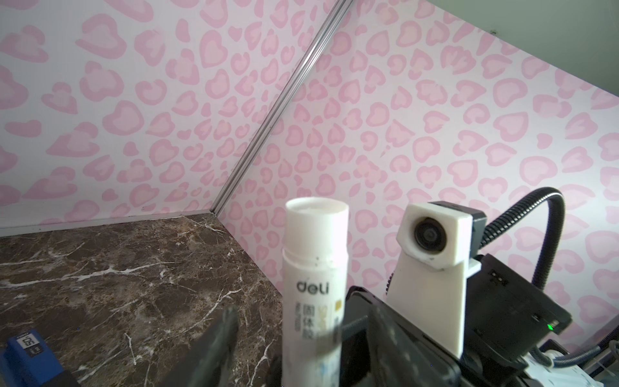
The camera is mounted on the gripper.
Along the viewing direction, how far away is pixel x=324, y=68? 73.5 cm.
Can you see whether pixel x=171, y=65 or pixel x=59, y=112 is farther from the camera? Pixel x=171, y=65.
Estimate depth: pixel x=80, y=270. 40.9 cm.
